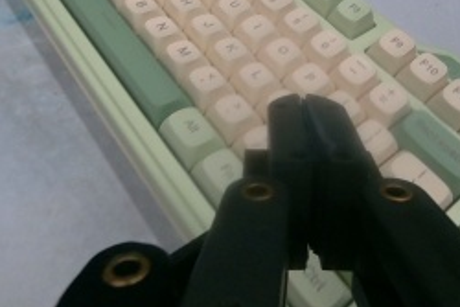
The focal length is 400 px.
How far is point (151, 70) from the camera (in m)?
0.169
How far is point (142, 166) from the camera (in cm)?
15.6
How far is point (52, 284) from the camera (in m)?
0.141
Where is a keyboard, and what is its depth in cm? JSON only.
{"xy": [201, 22], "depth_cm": 18.8}
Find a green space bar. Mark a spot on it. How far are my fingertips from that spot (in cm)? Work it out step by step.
Where the fingertips would meet: pixel (301, 141), depth ≈ 11.2 cm
Green space bar: pixel (161, 98), depth ≈ 16.1 cm
Ahead = object depth − fingertip depth = 16.1 − 11.2 = 4.9 cm
Right of the fingertips ≈ -5.2 cm
Down from the fingertips ≈ -1.4 cm
Total distance = √(ahead² + right² + down²) = √(4.9² + (-5.2)² + (-1.4)²) = 7.3 cm
